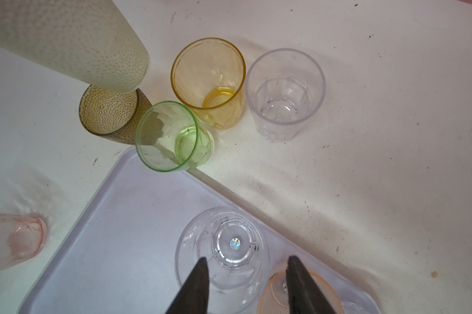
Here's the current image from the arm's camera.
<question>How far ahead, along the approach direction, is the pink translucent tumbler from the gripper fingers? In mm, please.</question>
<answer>106 millimeters</answer>
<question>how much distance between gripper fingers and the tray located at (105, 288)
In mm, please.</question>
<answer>271 millimeters</answer>
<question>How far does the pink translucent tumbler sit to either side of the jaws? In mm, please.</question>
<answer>286 millimeters left</answer>
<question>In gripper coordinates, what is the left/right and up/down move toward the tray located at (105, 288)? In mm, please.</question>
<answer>183 millimeters left, 175 millimeters down</answer>
